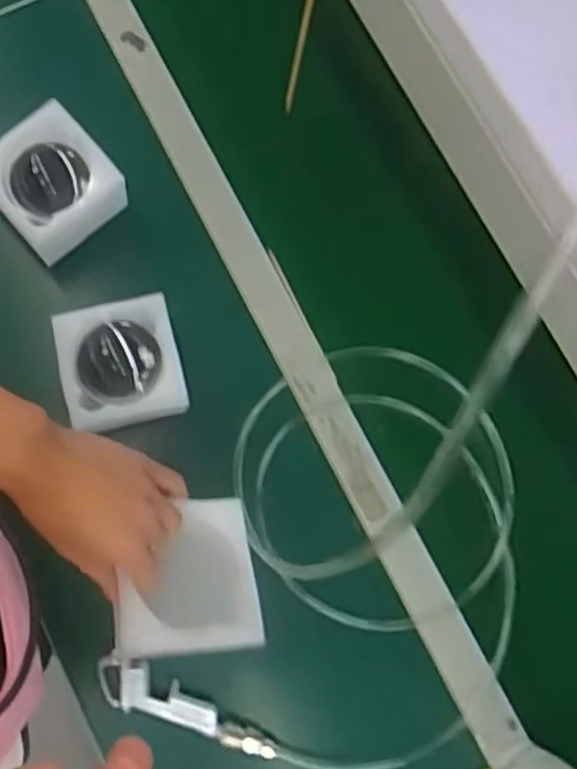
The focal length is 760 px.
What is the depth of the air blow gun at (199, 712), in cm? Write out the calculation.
Opposite edges: (99, 683), (279, 746)
Actual size ~ 16.7 cm
Size in pixels = sqrt((279 - 99)**2 + (746 - 683)**2) = 191 px
Distance from the camera = focal length * actual size / size in pixels = 760 * 16.7 / 191 = 66.5 cm
